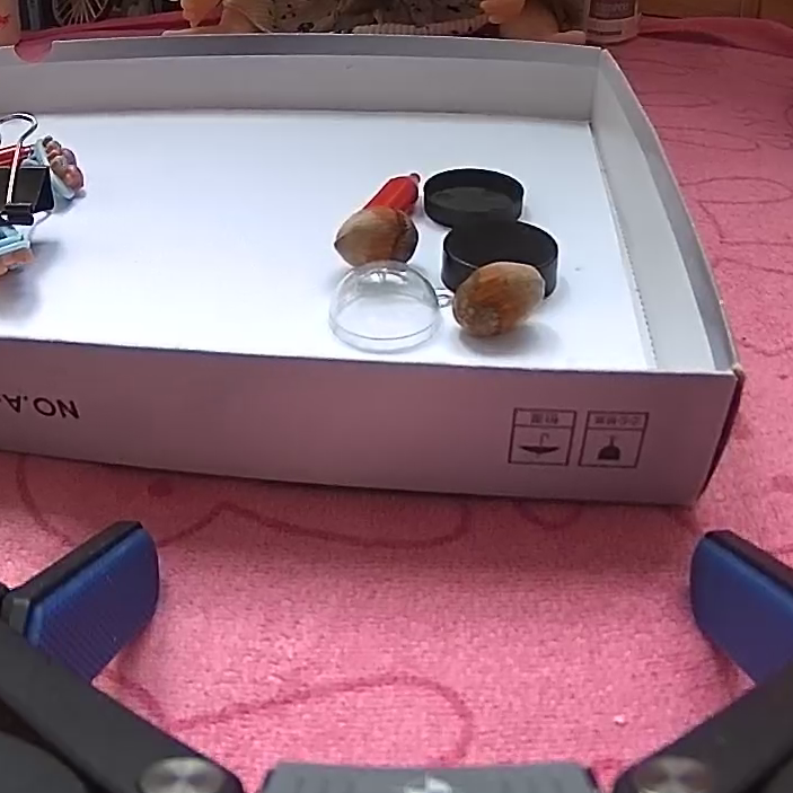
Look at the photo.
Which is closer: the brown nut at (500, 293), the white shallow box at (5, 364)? The white shallow box.
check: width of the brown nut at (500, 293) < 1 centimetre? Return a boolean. False
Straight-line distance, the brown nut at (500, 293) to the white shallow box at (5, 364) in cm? 12.0 centimetres.
